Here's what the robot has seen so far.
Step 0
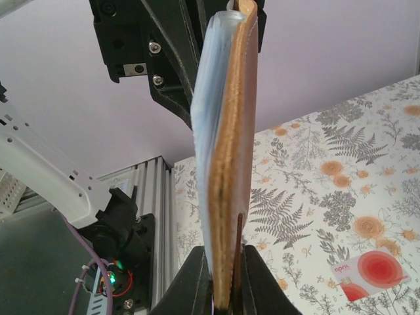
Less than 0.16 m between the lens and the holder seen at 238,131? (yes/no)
Yes
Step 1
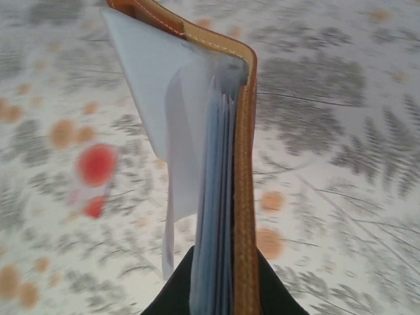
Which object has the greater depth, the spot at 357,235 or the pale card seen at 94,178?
The pale card seen at 94,178
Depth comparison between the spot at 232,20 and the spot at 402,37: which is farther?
The spot at 232,20
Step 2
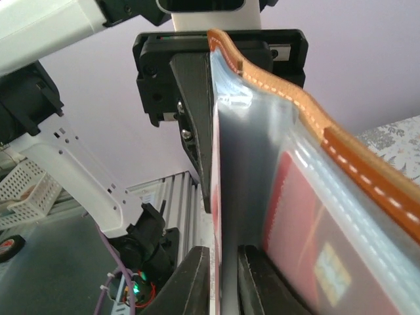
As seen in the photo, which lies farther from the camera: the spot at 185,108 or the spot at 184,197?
The spot at 184,197
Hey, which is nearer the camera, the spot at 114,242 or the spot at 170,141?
The spot at 114,242
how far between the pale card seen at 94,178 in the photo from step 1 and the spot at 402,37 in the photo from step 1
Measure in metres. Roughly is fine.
0.36 m
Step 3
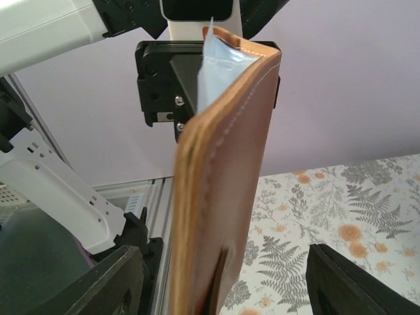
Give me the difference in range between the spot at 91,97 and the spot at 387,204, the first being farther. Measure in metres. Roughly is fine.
0.10 m
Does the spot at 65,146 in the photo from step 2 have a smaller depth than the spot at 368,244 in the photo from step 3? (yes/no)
Yes
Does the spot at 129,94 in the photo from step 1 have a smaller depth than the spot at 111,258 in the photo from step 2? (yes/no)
Yes
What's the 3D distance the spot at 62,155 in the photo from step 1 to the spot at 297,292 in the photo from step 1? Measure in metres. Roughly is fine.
0.32 m
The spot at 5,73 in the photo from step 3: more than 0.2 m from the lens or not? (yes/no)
Yes
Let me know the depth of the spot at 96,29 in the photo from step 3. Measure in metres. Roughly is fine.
0.25 m
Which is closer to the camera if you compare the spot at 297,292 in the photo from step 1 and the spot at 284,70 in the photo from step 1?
The spot at 297,292 in the photo from step 1
